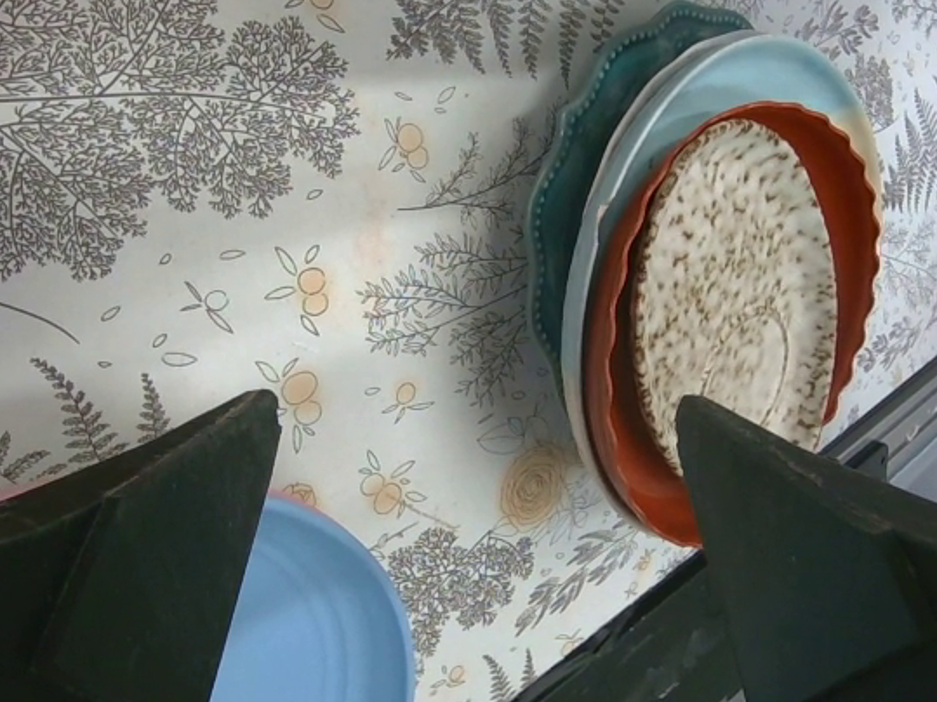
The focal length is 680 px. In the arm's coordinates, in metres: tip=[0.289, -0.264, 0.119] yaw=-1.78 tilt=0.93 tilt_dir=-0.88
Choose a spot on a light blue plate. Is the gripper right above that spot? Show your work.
Light blue plate: at (318, 657)
Where the gripper would land: (286, 335)
Gap right in the image ≈ -0.007 m (as if seen from straight overhead; perspective puts the point's pixel right of the landing spot)
Gap up in the image ≈ -0.102 m
Image right, in the arm's axes = (cos(yaw), sin(yaw)) = (cos(-1.78), sin(-1.78)) = (-0.208, -0.978)
Image up, in the arm's axes = (-sin(yaw), cos(yaw)) = (0.978, -0.208)
Move = gap right · image right + gap up · image up = -0.007 · (-0.208, -0.978) + (-0.102) · (0.978, -0.208) = (-0.098, 0.028) m
Goal = tip + move = (0.289, -0.264) + (-0.098, 0.028) = (0.191, -0.236) m
Distance to move = √((-0.098)² + 0.028²) = 0.102 m
Lined up (within 0.02 m)? 0.102 ≥ 0.02, so no
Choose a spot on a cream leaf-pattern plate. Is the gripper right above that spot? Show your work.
Cream leaf-pattern plate: at (732, 306)
Where the gripper would land: (286, 335)
Gap right in the image ≈ 0.149 m
Gap up in the image ≈ 0.003 m
Image right, in the arm's axes = (cos(yaw), sin(yaw)) = (cos(-1.78), sin(-1.78)) = (-0.208, -0.978)
Image up, in the arm's axes = (-sin(yaw), cos(yaw)) = (0.978, -0.208)
Move = gap right · image right + gap up · image up = 0.149 · (-0.208, -0.978) + 0.003 · (0.978, -0.208) = (-0.028, -0.146) m
Goal = tip + move = (0.289, -0.264) + (-0.028, -0.146) = (0.261, -0.410) m
Distance to move = √((-0.028)² + (-0.146)²) = 0.149 m
Lined up (within 0.02 m)? 0.149 ≥ 0.02, so no
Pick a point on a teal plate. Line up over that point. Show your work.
Teal plate: at (637, 54)
Where the gripper would land: (286, 335)
Gap right in the image ≈ 0.132 m
Gap up in the image ≈ 0.099 m
Image right, in the arm's axes = (cos(yaw), sin(yaw)) = (cos(-1.78), sin(-1.78)) = (-0.208, -0.978)
Image up, in the arm's axes = (-sin(yaw), cos(yaw)) = (0.978, -0.208)
Move = gap right · image right + gap up · image up = 0.132 · (-0.208, -0.978) + 0.099 · (0.978, -0.208) = (0.069, -0.150) m
Goal = tip + move = (0.289, -0.264) + (0.069, -0.150) = (0.358, -0.414) m
Distance to move = √(0.069² + (-0.150)²) = 0.165 m
Already lined up (within 0.02 m)? 0.165 ≥ 0.02, so no
